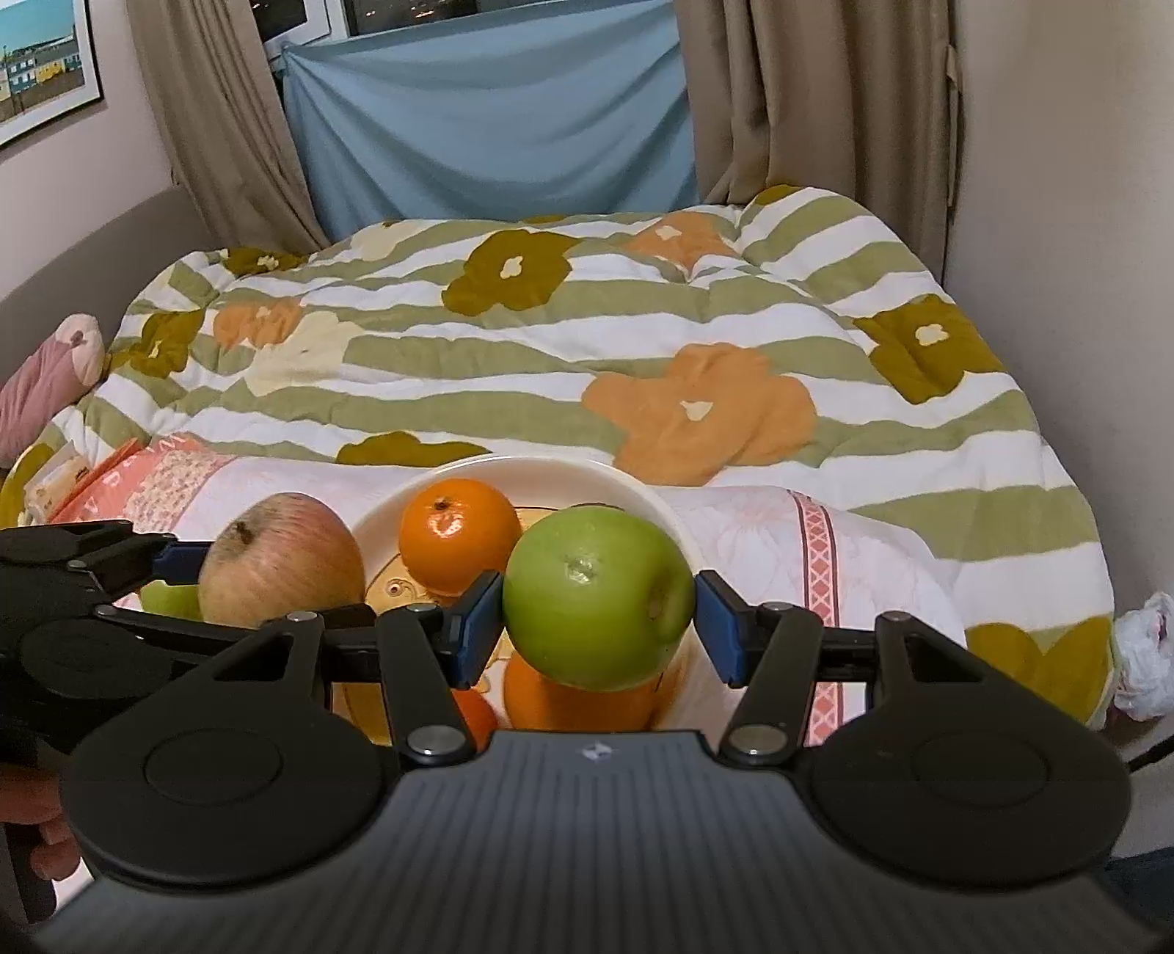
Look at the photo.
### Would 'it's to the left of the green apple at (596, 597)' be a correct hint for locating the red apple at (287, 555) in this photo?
Yes.

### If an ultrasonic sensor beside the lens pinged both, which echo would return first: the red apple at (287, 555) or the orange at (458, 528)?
The red apple.

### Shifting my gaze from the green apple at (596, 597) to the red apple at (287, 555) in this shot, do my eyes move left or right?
Left.

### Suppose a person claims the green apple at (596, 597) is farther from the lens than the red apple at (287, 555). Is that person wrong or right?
Wrong.

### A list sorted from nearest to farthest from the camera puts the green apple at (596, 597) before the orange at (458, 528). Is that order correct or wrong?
Correct.

